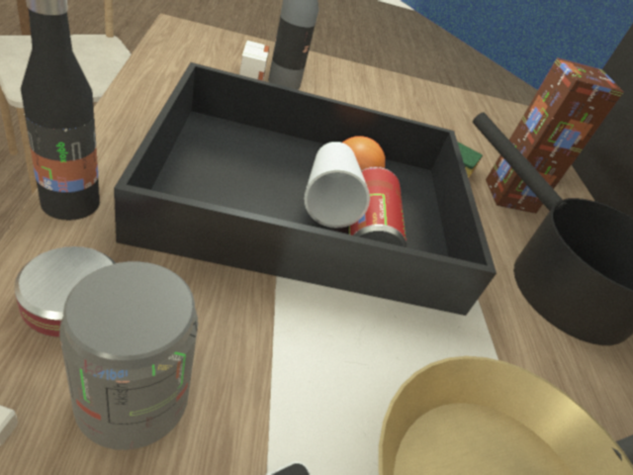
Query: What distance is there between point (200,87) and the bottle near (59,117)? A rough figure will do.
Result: approximately 291 millimetres
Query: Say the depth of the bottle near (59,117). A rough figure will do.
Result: approximately 449 millimetres
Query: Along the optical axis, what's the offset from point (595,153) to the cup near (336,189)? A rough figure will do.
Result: approximately -399 millimetres
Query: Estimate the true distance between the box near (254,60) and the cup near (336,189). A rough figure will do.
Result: approximately 320 millimetres
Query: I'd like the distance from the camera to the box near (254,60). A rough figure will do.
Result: approximately 809 millimetres
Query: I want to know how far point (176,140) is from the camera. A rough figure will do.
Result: approximately 675 millimetres
